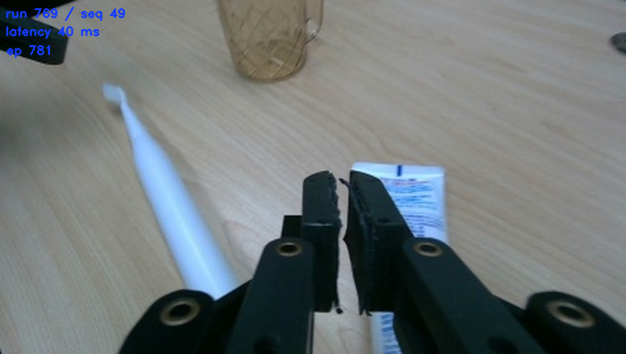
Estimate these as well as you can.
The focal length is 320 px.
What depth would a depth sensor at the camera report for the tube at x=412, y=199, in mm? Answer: roughly 193 millimetres
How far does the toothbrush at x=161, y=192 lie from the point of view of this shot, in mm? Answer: roughly 204 millimetres
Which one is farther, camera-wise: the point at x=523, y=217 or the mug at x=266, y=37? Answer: the mug at x=266, y=37
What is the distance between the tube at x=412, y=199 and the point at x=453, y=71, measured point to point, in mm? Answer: roughly 164 millimetres
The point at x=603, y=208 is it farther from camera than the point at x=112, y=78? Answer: no
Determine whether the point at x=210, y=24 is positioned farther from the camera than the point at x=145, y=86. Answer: yes
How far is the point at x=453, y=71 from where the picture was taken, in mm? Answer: roughly 292 millimetres
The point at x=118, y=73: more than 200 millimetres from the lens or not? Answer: yes
